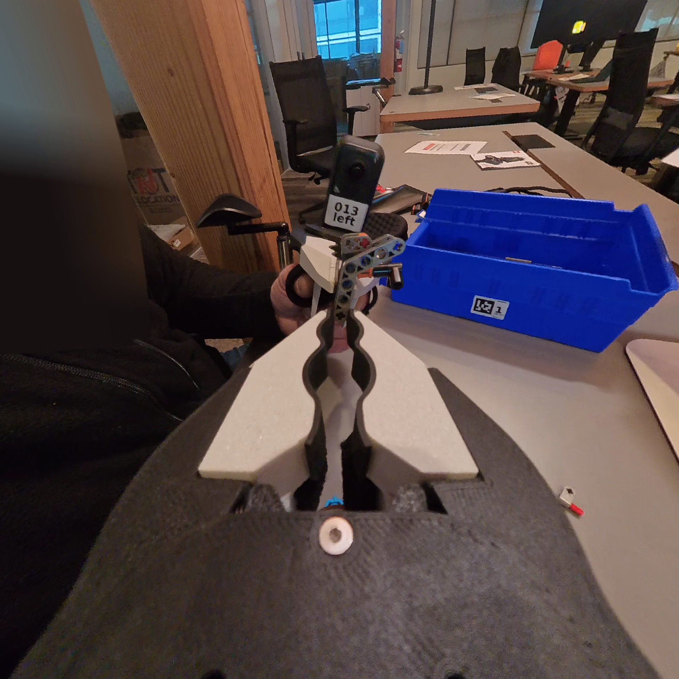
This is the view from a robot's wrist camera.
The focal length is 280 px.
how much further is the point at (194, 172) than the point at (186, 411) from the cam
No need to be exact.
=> 26 centimeters
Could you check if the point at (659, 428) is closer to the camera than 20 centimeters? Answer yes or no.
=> no
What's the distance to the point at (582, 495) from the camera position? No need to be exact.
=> 24 centimeters
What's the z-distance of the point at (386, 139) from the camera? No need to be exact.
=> 139 centimeters
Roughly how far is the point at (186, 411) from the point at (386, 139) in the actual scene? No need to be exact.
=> 156 centimeters
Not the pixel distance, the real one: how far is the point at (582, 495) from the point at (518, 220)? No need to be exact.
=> 40 centimeters
